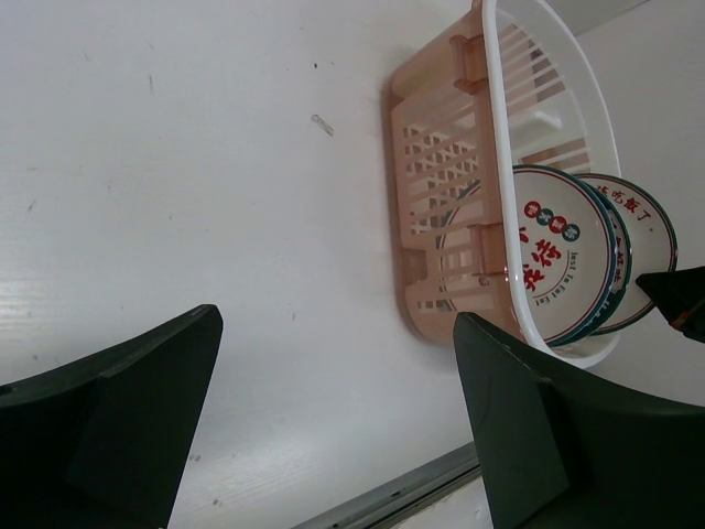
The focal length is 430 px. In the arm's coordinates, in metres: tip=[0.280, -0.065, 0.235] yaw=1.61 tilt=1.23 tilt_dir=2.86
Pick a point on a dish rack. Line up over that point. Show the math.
Dish rack: at (498, 94)
Spot straight below the gripper: (141, 341)
Gap right in the image ≈ 0.226 m
Gap up in the image ≈ 0.219 m
Image right, in the arm's axes = (cos(yaw), sin(yaw)) = (cos(1.61), sin(1.61)) = (-0.039, 0.999)
Image up, in the arm's axes = (-sin(yaw), cos(yaw)) = (-0.999, -0.039)
Move = gap right · image right + gap up · image up = 0.226 · (-0.039, 0.999) + 0.219 · (-0.999, -0.039) = (-0.228, 0.217) m
Target = tip + move = (0.280, -0.065) + (-0.228, 0.217) = (0.052, 0.152) m
Length of the move = √((-0.228)² + 0.217²) = 0.315 m
Lined up before the move (within 0.02 m)? 0.315 ≥ 0.02, so no
